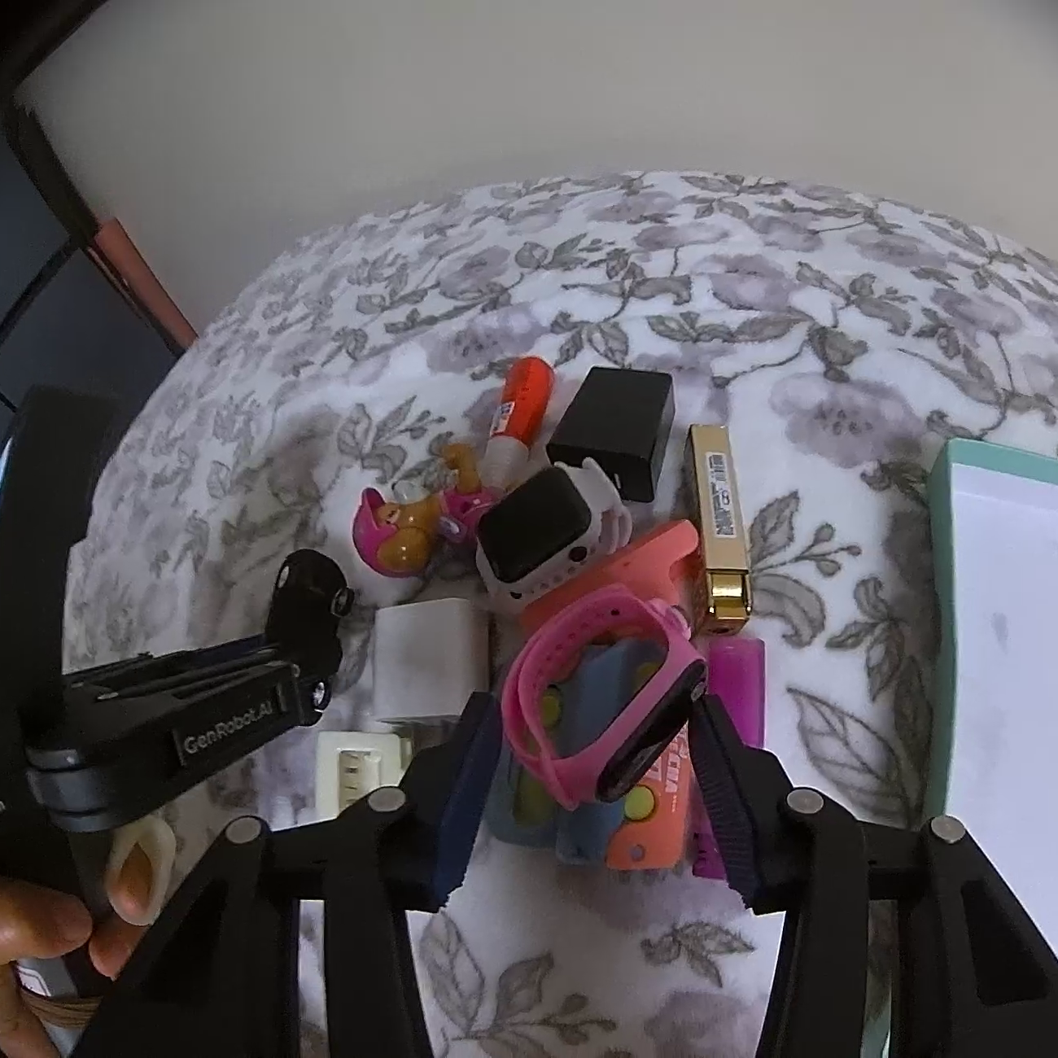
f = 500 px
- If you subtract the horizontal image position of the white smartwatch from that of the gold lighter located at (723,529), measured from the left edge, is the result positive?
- Yes.
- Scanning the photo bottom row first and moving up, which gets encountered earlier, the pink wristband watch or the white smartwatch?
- The pink wristband watch.
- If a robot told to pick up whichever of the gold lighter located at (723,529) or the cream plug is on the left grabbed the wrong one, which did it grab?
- The gold lighter.
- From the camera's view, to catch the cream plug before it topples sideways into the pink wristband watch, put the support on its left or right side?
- Right.
